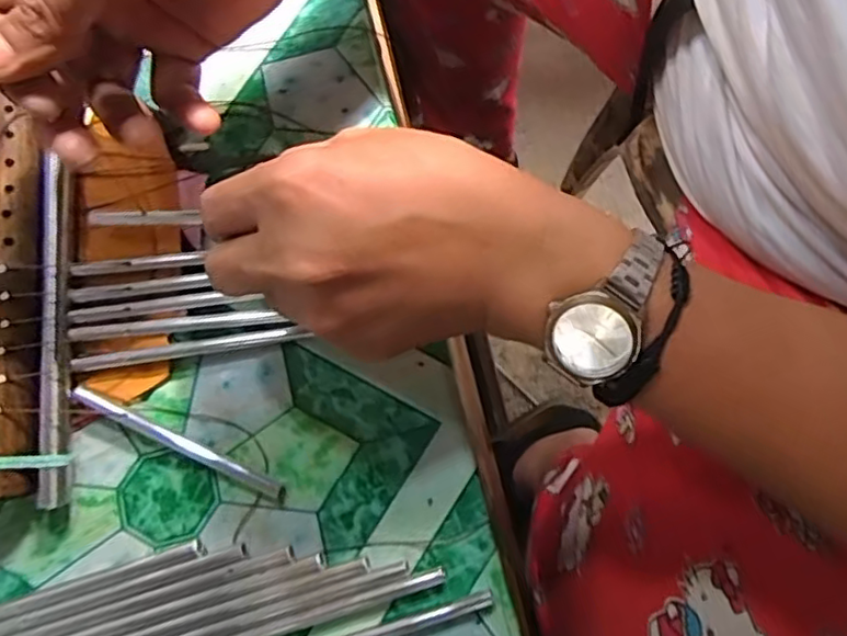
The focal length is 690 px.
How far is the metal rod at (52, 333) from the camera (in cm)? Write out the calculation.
Edges: (54, 154), (52, 512)
Physical size ≈ 15.0 cm
Size in pixels = √((54 − 52)² + (512 − 154)²) = 358 px
Distance from the camera = focal length × physical size / size in pixels = 690 × 15.0 / 358 = 28.9 cm
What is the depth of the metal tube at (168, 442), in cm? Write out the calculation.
Edges: (71, 392), (284, 496)
Physical size ≈ 10.0 cm
Size in pixels = √((284 − 71)² + (496 − 392)²) = 237 px
Distance from the camera = focal length × physical size / size in pixels = 690 × 10.0 / 237 = 29.1 cm
